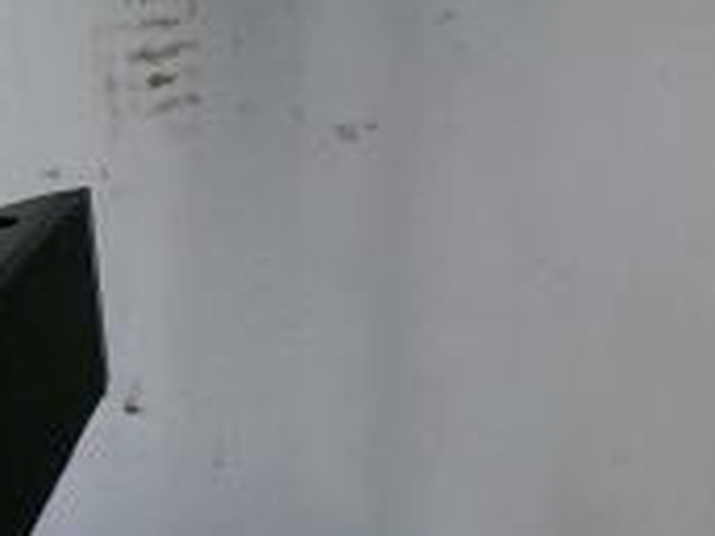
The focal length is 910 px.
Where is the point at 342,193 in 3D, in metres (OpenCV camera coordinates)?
(-0.006, -0.030, 0.358)

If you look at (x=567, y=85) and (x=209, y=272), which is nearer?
(x=567, y=85)

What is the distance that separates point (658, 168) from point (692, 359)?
7.4 cm

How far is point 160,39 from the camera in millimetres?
364

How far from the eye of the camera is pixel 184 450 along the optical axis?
1.234ft

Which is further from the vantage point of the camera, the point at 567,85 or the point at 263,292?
the point at 263,292

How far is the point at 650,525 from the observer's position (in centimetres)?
35.0

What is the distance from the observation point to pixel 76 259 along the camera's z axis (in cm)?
10.1

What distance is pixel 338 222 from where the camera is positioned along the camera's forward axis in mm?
359

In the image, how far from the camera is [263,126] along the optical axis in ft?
1.18

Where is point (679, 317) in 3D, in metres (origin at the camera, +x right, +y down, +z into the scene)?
(0.122, 0.019, 0.342)

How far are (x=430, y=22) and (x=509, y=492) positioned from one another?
186 mm

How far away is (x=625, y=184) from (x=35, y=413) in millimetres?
288

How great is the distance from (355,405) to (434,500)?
0.05 meters

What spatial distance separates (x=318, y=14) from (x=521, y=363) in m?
0.16

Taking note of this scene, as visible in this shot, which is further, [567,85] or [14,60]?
[14,60]

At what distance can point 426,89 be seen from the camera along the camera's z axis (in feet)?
1.15

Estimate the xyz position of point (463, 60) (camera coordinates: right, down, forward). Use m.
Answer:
(0.041, -0.081, 0.347)

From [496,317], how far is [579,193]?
5.8 centimetres

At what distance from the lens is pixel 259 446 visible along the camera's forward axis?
14.61 inches

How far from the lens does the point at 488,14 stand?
1.128 ft
